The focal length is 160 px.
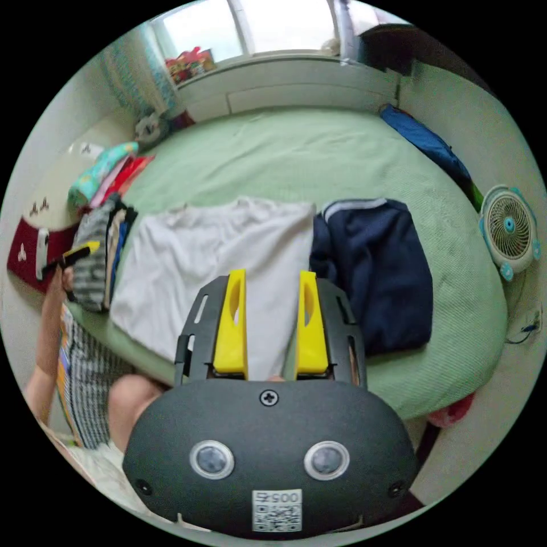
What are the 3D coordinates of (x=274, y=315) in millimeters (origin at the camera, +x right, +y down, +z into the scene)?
(-2, 63, 256)

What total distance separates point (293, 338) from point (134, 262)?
0.501 meters

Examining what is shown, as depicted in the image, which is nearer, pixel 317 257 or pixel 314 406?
pixel 314 406

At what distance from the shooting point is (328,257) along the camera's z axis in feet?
0.721

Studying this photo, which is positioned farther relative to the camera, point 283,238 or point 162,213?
point 162,213

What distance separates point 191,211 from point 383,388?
1.969 ft

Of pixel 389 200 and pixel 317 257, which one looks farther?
pixel 389 200

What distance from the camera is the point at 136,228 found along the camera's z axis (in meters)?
0.428

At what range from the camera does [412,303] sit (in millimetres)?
206

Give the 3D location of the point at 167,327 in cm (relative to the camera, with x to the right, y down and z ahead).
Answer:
(-23.1, 10.8, 28.4)

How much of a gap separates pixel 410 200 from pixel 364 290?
347 millimetres

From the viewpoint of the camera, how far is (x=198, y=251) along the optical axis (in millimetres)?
336

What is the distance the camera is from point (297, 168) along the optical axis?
1.311ft

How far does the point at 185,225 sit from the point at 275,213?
9.72 inches

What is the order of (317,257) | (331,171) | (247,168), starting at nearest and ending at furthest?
1. (317,257)
2. (331,171)
3. (247,168)

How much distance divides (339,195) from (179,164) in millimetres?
728

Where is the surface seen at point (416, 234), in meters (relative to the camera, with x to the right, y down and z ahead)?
(0.285, -0.086, 0.242)

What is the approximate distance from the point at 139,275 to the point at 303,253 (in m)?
0.445

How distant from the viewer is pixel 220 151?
539 mm

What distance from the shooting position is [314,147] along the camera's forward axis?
0.458 meters

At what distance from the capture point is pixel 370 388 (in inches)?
7.99

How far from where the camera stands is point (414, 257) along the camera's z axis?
22.8 centimetres

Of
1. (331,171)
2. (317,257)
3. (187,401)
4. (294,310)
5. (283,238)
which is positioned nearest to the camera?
(187,401)
